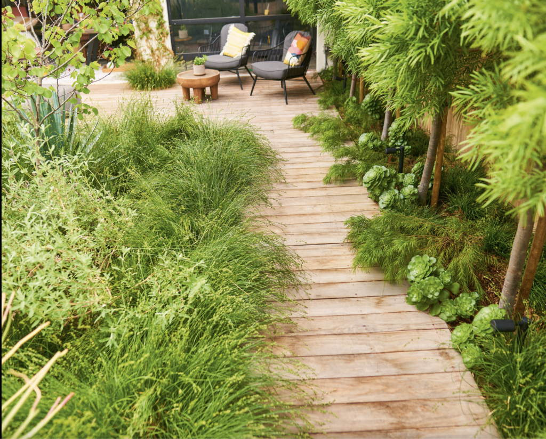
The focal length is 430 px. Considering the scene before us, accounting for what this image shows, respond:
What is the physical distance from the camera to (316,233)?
10.6 ft

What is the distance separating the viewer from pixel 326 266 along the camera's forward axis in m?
2.85

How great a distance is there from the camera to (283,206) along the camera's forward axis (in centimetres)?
360

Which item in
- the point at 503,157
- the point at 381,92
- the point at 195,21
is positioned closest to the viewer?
the point at 503,157

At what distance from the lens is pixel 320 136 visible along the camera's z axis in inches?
197

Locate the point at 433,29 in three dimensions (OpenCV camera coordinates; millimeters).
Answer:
(693, -822, 1855)

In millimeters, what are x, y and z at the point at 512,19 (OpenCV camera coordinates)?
(685, -571, 1230)

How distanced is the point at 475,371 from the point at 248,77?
7.23 meters

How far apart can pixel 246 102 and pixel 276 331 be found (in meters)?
5.10

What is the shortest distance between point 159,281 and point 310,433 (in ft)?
3.22

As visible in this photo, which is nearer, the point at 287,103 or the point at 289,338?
the point at 289,338

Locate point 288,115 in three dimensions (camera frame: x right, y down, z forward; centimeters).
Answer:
(22, -146, 602)

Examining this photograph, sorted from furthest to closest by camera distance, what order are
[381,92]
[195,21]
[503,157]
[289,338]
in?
1. [195,21]
2. [381,92]
3. [289,338]
4. [503,157]

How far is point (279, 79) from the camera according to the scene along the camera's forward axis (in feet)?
21.6

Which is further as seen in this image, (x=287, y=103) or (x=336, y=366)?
(x=287, y=103)

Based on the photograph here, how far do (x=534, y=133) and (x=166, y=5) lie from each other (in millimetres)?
8522

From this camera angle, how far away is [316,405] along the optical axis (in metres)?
1.86

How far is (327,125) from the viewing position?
16.3 feet

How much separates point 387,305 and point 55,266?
178 centimetres

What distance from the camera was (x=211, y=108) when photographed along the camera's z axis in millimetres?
6320

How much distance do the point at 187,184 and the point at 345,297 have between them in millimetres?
1393

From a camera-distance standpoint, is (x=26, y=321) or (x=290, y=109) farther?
(x=290, y=109)

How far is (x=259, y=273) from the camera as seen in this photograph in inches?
97.3
